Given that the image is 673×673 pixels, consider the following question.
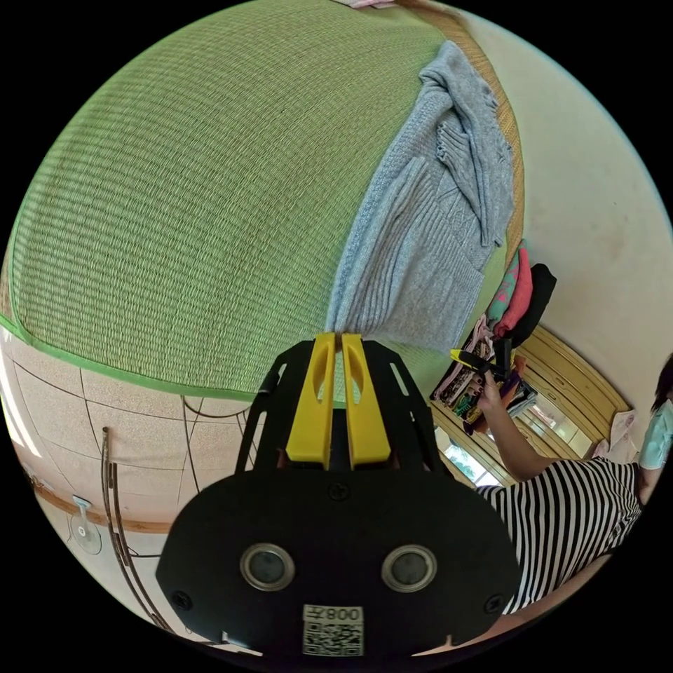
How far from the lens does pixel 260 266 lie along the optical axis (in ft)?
0.415

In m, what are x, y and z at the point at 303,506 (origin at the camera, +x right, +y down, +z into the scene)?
(-0.010, 0.045, 0.043)

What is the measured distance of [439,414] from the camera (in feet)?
3.749

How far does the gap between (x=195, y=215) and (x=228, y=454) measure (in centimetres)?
123.4

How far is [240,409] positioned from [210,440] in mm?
278

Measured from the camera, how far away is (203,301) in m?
0.113

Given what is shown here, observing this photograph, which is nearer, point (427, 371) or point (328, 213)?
point (328, 213)

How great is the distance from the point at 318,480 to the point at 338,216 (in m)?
0.168

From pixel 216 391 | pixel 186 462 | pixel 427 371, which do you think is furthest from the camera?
pixel 186 462

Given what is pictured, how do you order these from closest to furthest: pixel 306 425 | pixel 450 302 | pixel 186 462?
pixel 306 425
pixel 450 302
pixel 186 462

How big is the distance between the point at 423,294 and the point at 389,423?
0.783 ft

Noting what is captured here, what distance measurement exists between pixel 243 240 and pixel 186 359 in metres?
0.096

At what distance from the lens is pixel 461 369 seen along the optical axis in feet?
1.993

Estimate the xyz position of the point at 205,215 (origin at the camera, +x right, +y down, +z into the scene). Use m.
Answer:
(-0.080, -0.076, 0.086)

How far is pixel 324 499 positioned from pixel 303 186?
168mm

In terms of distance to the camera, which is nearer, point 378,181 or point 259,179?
point 259,179

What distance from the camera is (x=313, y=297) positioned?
16.8 centimetres

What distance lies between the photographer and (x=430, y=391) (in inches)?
24.42

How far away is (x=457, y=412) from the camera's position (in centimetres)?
59.2

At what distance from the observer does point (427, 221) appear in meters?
0.187

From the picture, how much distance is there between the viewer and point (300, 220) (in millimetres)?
125

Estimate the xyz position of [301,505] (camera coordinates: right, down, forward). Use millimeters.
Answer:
(-11, 45, 43)

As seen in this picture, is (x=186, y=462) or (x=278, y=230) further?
(x=186, y=462)
